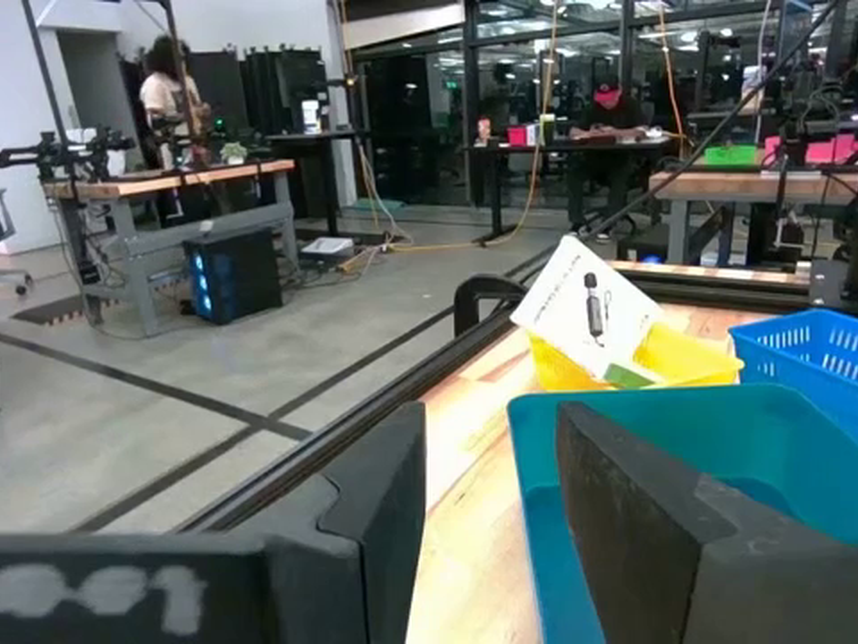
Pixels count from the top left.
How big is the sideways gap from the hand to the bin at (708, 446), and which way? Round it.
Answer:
0.17 metres to the right
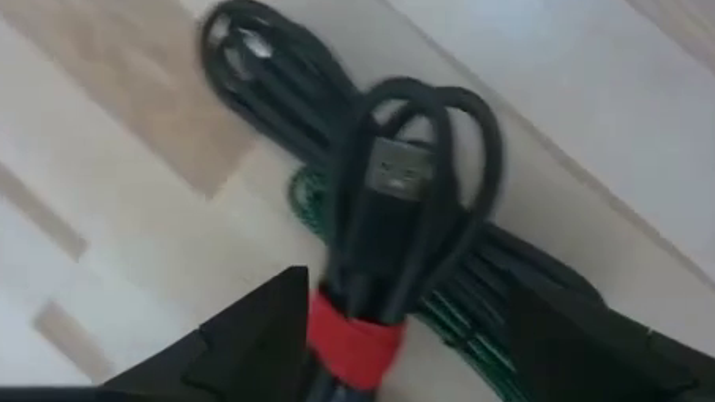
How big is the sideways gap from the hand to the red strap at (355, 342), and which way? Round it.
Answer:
0.01 metres to the left
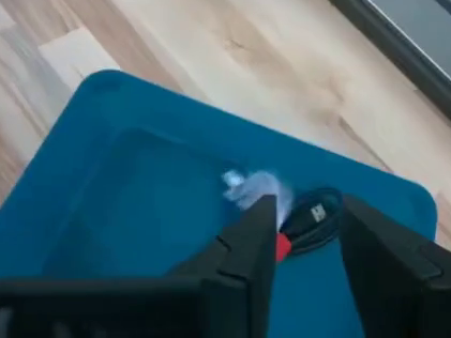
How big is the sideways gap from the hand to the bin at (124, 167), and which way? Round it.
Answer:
0.13 metres to the left
